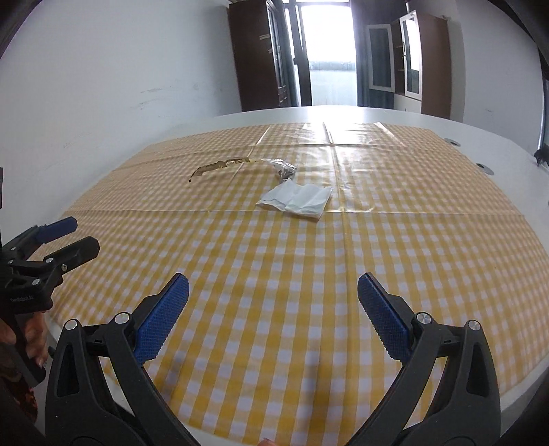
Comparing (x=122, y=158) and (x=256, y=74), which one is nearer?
(x=122, y=158)

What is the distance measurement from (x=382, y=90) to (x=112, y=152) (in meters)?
3.309

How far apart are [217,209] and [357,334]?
251mm

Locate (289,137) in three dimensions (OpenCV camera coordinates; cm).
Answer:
(4.7, -22.0, 55.3)

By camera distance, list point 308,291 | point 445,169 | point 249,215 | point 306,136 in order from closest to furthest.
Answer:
point 308,291 < point 249,215 < point 445,169 < point 306,136

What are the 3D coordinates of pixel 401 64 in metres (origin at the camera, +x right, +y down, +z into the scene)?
(1.695, -2.018, 1.833)

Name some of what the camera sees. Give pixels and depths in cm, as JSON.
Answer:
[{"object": "napkin", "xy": [296, 199], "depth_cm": 29.5}, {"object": "wrapper", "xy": [215, 166], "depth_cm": 38.9}]

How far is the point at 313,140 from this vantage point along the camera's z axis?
20.18 inches

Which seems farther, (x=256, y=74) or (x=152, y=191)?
(x=256, y=74)

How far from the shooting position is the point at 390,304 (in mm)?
75

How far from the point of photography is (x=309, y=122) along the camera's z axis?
0.676 metres

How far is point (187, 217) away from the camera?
305mm

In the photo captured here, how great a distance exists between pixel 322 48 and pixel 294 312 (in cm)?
373.4

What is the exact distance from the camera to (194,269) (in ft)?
0.724

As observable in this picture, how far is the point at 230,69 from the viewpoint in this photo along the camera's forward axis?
187.2 centimetres

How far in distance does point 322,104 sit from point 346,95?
0.447m

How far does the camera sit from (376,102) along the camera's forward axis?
2.621 metres

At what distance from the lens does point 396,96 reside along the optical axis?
2.235m
